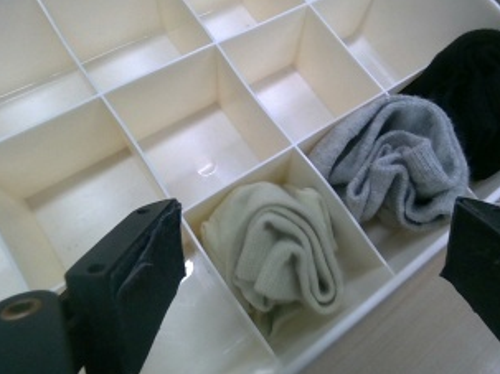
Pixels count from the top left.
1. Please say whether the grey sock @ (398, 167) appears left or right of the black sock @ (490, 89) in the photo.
left
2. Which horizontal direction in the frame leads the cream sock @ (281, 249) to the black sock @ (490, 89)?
right
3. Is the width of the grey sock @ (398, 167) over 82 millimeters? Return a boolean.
false
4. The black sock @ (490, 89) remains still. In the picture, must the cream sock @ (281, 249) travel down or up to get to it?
up
